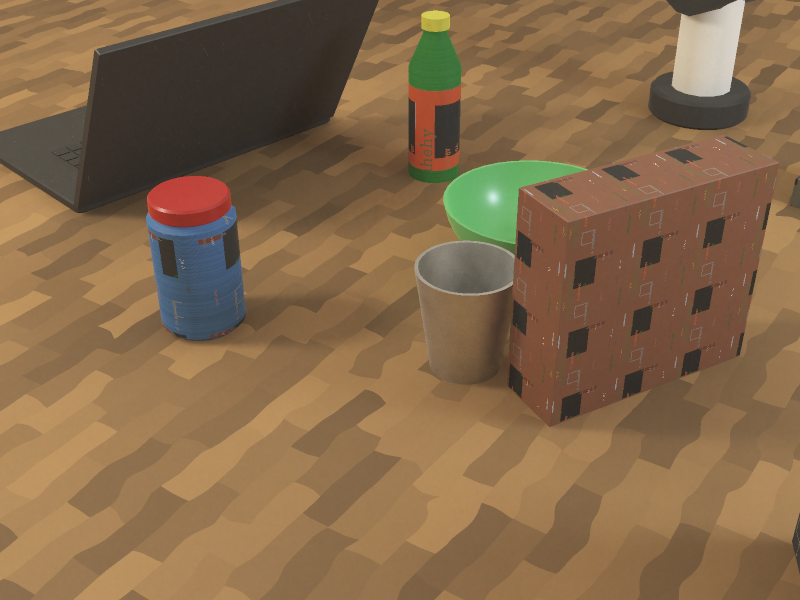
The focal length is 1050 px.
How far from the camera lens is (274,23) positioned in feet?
3.531

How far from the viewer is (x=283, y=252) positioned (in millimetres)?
1040

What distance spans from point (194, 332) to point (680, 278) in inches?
15.95

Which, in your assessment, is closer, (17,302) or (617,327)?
(617,327)

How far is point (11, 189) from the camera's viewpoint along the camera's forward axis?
116.2cm

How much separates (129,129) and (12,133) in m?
0.287

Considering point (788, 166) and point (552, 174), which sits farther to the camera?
point (788, 166)

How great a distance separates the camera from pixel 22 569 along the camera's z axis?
689 millimetres

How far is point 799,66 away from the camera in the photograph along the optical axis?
4.839 ft

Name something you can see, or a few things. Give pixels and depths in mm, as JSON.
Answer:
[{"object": "cup", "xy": [464, 318], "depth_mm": 810}, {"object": "box", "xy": [635, 274], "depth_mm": 771}]

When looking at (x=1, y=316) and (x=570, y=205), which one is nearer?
(x=570, y=205)

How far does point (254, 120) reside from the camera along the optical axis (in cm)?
119.8

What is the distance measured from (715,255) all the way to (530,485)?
0.230 meters

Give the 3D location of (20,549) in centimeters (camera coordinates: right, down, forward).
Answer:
(-25.5, 16.8, 70.5)

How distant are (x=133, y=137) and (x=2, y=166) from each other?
237 mm

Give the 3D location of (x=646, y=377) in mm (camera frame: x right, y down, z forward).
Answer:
(197, 62, 837)

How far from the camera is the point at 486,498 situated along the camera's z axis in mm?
743

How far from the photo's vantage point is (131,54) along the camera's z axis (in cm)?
96.6
